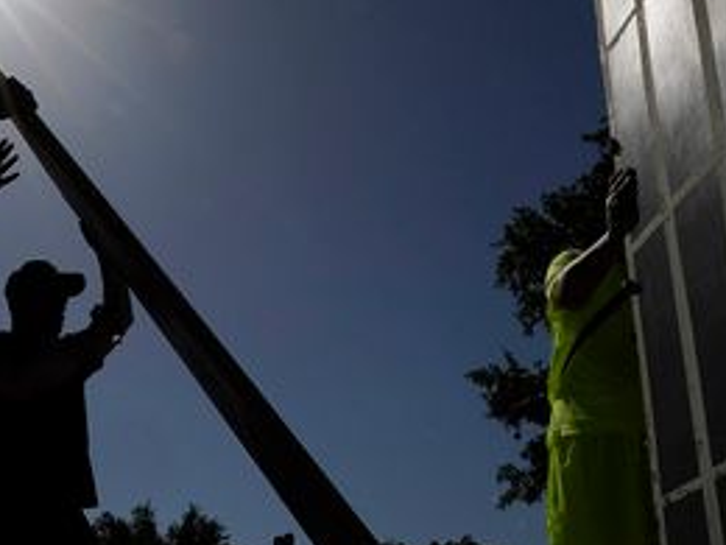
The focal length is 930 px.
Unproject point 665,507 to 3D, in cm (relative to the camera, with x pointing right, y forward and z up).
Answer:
(85, 267, -66)

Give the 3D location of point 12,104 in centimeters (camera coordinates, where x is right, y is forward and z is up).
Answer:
(-102, 265, 49)

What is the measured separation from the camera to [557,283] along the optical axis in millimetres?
3288

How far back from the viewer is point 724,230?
94.5 inches

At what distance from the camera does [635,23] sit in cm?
306

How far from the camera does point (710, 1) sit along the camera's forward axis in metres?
2.54

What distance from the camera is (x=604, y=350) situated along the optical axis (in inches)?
123

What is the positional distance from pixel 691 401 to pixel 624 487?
19.5 inches

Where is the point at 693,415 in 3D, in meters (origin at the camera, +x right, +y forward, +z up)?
(0.87, 2.51, -0.38)

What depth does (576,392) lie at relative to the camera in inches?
122

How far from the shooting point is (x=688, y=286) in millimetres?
2578

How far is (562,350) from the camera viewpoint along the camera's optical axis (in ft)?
10.5

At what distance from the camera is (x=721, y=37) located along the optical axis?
248 cm

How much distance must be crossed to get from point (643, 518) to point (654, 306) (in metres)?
0.65
